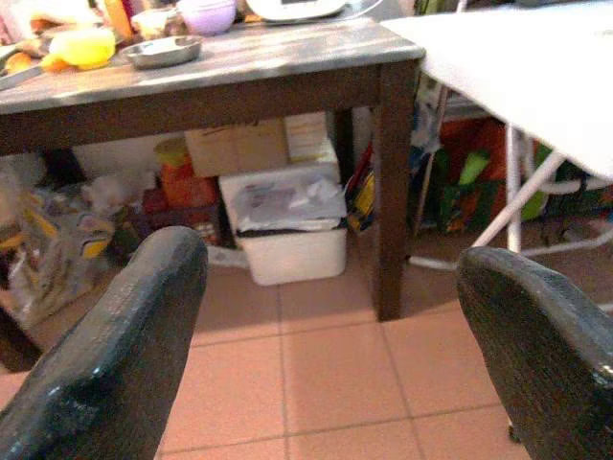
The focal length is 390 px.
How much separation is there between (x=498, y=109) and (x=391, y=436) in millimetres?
711

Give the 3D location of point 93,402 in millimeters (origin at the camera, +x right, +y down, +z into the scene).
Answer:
(-31, 25, 55)

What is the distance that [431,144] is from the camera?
3.336 feet

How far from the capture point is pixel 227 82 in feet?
2.095

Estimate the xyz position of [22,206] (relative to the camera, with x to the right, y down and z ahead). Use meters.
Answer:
(-0.842, -0.066, 1.142)

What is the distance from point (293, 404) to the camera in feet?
3.069

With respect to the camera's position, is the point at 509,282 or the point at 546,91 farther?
the point at 546,91

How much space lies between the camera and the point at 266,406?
0.938 meters

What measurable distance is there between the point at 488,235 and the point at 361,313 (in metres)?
0.425

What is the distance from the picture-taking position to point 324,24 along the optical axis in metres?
0.912

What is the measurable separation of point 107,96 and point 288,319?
29.55 inches

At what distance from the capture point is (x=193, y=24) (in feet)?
3.065

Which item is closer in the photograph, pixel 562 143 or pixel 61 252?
pixel 562 143

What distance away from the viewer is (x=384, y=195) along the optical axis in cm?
84.1

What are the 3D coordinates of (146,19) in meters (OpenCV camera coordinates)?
(-0.389, -0.500, 0.927)

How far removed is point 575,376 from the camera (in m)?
0.063

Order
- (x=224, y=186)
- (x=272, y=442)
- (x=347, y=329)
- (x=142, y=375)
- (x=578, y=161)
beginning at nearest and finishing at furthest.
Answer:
(x=142, y=375) → (x=578, y=161) → (x=272, y=442) → (x=347, y=329) → (x=224, y=186)

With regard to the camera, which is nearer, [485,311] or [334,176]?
[485,311]

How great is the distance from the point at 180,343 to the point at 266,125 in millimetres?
1159

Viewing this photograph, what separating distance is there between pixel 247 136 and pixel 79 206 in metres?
0.590

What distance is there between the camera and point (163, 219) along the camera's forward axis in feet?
4.379

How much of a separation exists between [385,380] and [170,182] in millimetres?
900

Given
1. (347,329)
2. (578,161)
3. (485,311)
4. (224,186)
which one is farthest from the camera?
(224,186)
